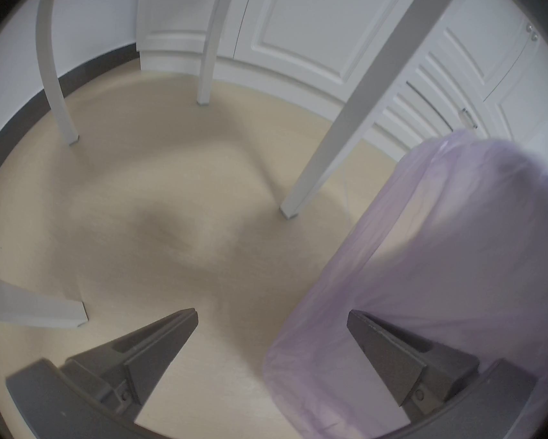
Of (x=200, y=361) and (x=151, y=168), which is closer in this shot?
(x=200, y=361)

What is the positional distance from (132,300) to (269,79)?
0.665m

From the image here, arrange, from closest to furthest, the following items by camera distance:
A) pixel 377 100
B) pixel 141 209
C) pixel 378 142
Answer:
pixel 377 100
pixel 141 209
pixel 378 142

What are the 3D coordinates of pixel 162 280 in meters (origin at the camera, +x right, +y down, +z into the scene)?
(-0.130, 0.070, 0.164)

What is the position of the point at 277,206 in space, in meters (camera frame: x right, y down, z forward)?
(0.006, -0.021, 0.272)

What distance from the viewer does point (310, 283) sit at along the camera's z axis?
0.737 feet

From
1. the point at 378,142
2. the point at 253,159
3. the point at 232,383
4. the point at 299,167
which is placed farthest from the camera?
the point at 378,142

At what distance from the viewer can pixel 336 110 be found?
0.513 metres

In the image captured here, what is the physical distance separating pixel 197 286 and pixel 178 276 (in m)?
0.026

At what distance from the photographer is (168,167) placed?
24.1 centimetres

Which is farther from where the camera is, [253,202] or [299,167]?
[299,167]

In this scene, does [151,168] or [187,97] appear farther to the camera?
[187,97]

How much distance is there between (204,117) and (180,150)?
0.435 feet

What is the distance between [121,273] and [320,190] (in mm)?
351

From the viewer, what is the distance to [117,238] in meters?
0.165

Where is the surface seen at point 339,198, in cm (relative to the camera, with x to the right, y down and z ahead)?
(13.9, -4.5, 34.0)

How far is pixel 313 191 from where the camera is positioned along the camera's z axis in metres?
0.212

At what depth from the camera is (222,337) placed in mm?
156

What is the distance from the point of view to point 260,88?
0.497 meters

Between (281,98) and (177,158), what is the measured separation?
1.505ft

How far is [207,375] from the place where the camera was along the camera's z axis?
0.129 m

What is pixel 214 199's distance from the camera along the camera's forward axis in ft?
0.786

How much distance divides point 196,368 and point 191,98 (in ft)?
1.859
